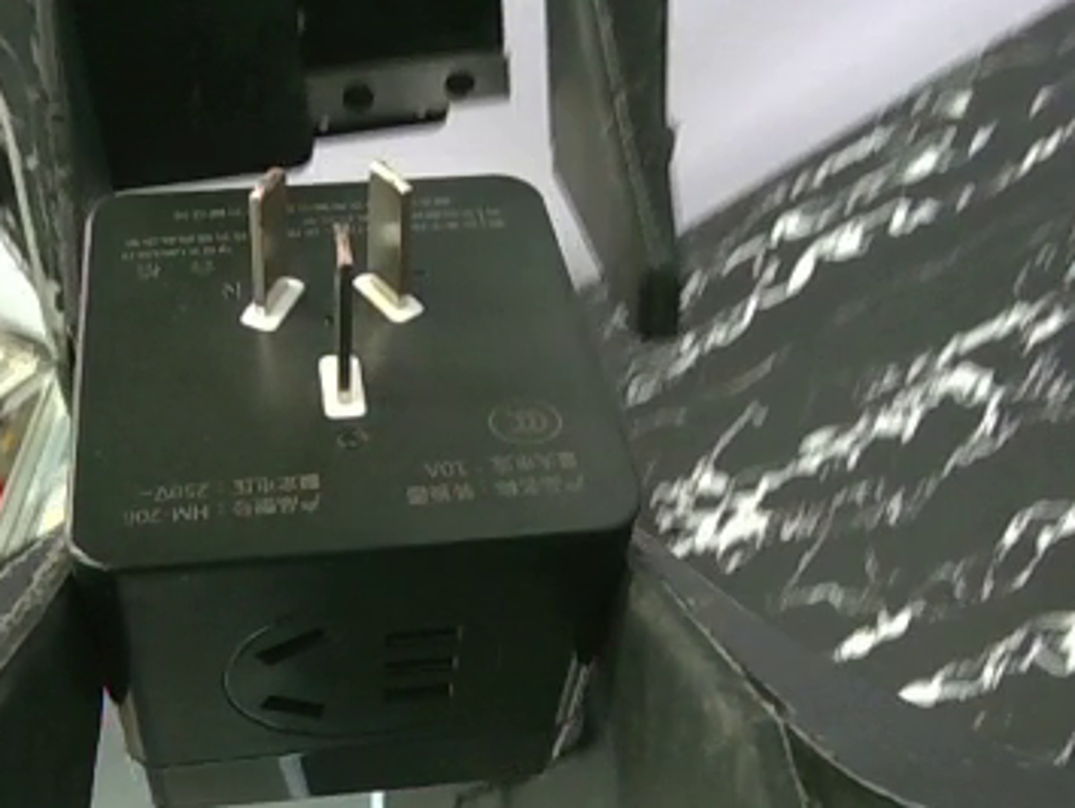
The plug measures 5.8 centimetres across.
The estimated depth of the plug from the camera is 12.1 centimetres.
